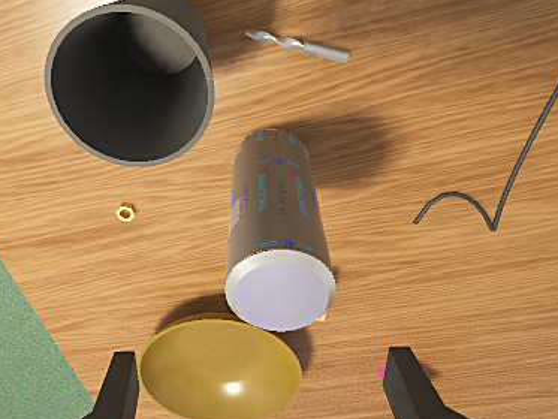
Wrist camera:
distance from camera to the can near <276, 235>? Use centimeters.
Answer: 22.8 cm
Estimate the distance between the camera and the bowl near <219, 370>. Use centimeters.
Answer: 46.1 cm
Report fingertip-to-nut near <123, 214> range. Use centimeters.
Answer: 24.8 cm
